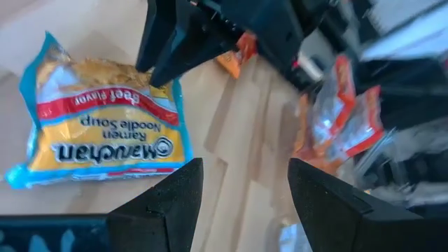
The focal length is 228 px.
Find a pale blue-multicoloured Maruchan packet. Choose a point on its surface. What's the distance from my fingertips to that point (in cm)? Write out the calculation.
Where the fingertips would meet: pixel (246, 167), depth ≈ 11.0 cm
Pale blue-multicoloured Maruchan packet: pixel (104, 129), depth ≈ 18.3 cm
Forward = object depth − fingertip depth = 18.3 − 11.0 = 7.3 cm
Right of the fingertips ≈ -10.8 cm
Down from the fingertips ≈ -1.8 cm
Total distance = √(forward² + right² + down²) = √(7.3² + (-10.8)² + (-1.8)²) = 13.2 cm
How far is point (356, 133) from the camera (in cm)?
34.9
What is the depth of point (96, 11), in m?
0.267
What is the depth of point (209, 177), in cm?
27.7
